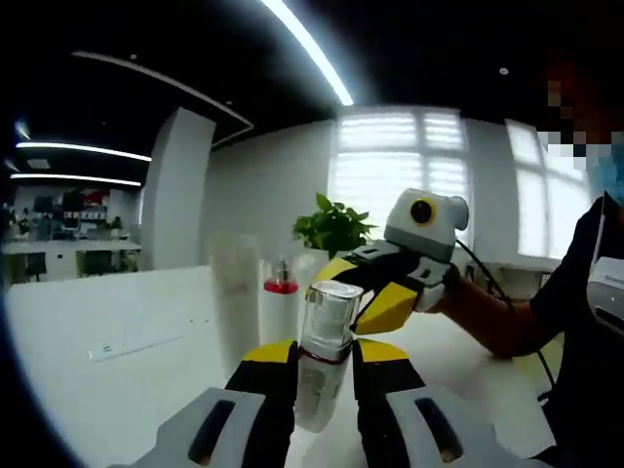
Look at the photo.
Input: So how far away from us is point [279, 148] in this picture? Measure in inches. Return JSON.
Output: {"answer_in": 113.3}
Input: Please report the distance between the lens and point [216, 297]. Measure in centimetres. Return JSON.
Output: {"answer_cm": 14.6}
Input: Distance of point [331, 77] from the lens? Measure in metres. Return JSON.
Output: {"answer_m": 1.620}
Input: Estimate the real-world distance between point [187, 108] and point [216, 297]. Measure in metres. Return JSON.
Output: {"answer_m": 3.202}
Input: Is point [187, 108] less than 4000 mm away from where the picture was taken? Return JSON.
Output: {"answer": true}
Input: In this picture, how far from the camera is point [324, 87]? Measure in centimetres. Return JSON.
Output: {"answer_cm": 215.5}
